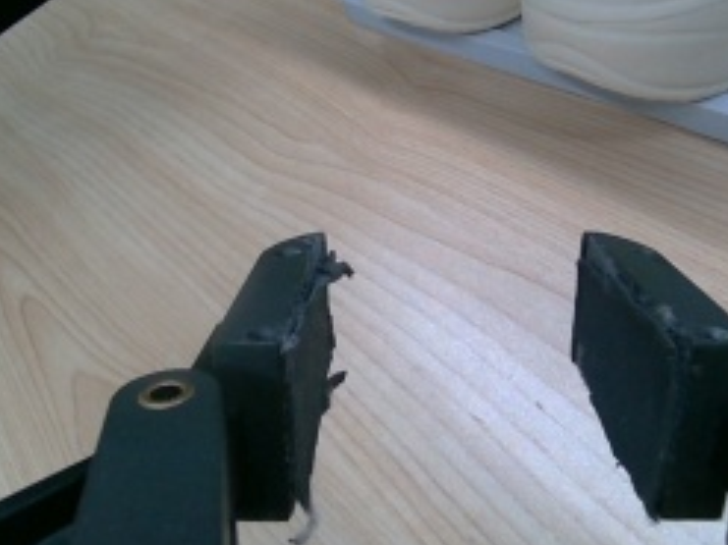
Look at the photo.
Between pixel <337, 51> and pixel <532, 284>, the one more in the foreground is pixel <532, 284>.
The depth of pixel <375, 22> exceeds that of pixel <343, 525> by 4.9 inches.
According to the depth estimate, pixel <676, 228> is 7.6 inches from the camera.
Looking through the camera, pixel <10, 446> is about 9.3 inches away.
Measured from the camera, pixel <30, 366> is 10.1 inches away.
